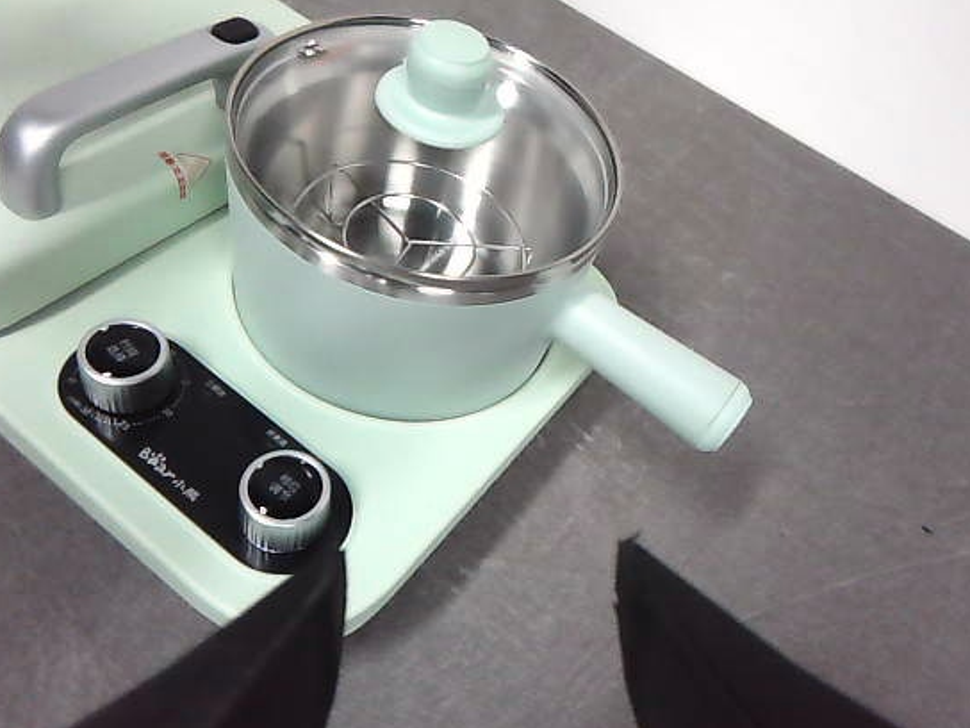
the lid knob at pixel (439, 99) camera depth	29.0 cm
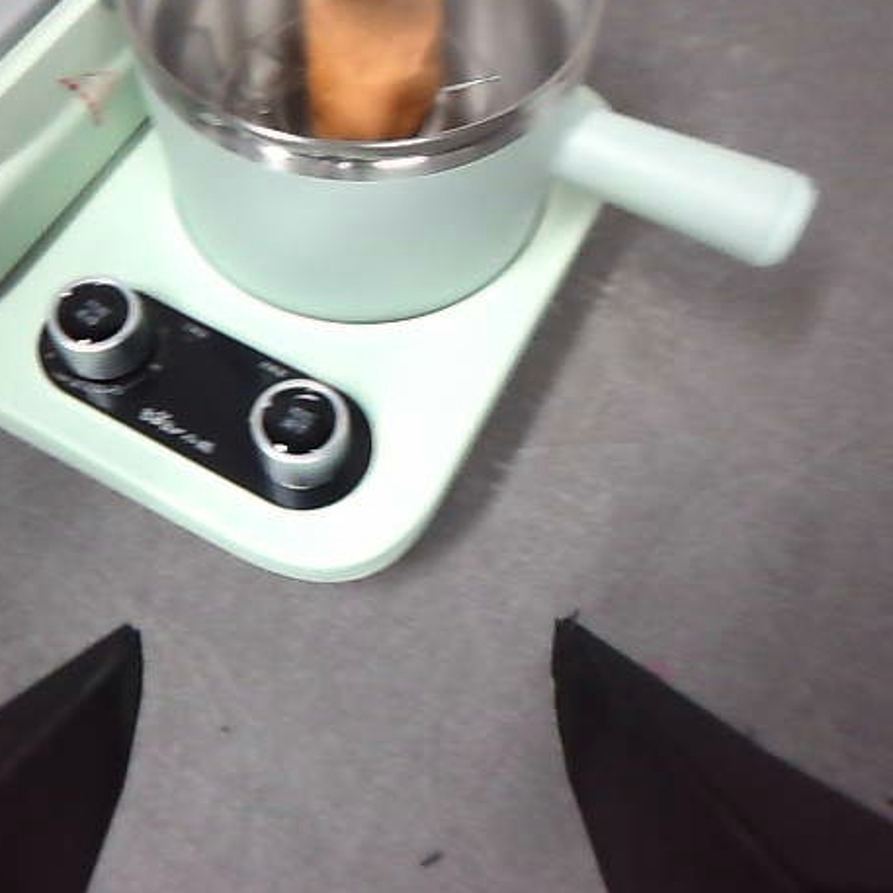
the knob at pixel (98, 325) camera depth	31.2 cm
